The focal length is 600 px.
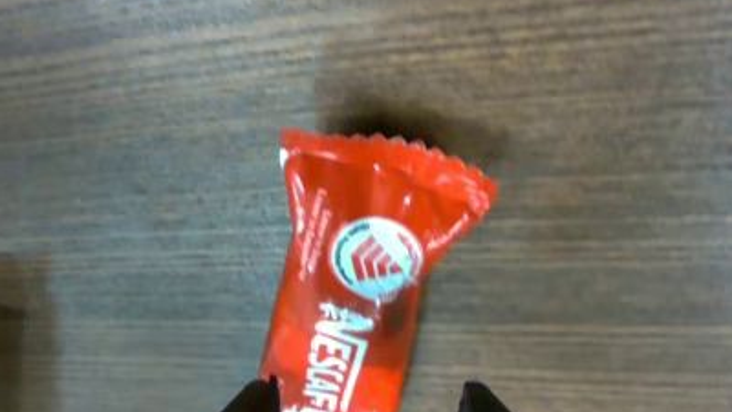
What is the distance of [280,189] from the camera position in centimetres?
11.0

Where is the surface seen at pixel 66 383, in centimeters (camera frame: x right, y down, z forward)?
(-8.2, 4.8, 16.2)

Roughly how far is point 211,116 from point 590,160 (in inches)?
2.54

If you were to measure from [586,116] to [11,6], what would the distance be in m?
0.097

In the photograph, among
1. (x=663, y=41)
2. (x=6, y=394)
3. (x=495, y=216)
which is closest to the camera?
(x=663, y=41)

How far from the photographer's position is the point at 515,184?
0.100 m

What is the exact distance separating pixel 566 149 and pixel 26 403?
0.545ft

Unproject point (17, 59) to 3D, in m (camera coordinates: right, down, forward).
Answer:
(-0.063, -0.026, 0.106)

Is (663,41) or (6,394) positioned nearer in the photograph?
(663,41)

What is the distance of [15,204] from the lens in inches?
5.00

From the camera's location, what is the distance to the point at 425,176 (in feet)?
0.288

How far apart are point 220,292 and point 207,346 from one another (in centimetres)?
1.9

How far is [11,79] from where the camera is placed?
10.9 cm

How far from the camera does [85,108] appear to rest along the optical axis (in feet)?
0.358

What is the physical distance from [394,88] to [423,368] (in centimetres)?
6.5

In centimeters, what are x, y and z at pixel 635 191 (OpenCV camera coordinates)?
(4.4, -0.2, 9.6)

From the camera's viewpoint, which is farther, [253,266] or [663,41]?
[253,266]

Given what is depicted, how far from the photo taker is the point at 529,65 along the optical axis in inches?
3.47

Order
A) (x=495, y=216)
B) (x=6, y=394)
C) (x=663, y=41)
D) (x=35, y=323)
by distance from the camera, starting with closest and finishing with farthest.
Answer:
(x=663, y=41), (x=495, y=216), (x=35, y=323), (x=6, y=394)

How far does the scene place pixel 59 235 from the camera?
12.9cm

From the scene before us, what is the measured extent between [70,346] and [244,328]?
52 millimetres

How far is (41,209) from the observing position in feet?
0.414

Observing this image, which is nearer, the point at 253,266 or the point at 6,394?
the point at 253,266
